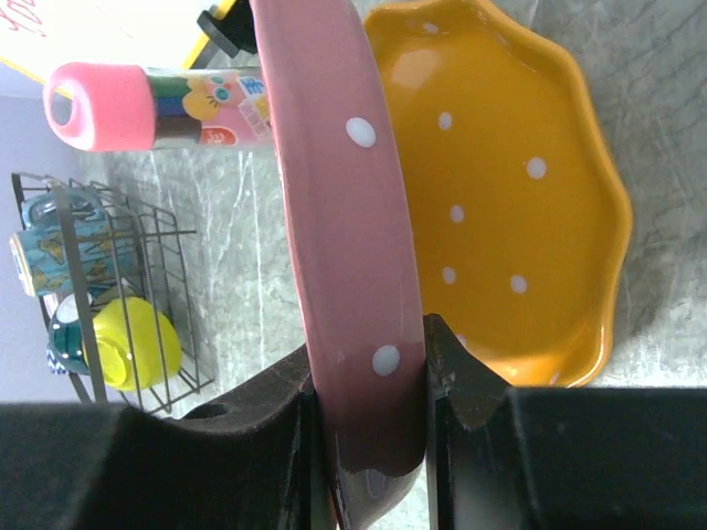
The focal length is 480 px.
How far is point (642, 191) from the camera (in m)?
0.165
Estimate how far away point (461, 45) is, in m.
0.195
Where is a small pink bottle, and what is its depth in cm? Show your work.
Position in the image: (143, 109)
Endpoints: (157, 70), (157, 147)
Apparent size = 147 − 70 = 77 px
True size ≈ 3.9 cm
Distance from the camera = focal length × true size ÷ apparent size = 480 × 3.9 ÷ 77 = 24.3 cm
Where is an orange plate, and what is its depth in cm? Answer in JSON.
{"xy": [514, 187], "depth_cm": 19.1}
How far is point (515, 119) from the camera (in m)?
0.185
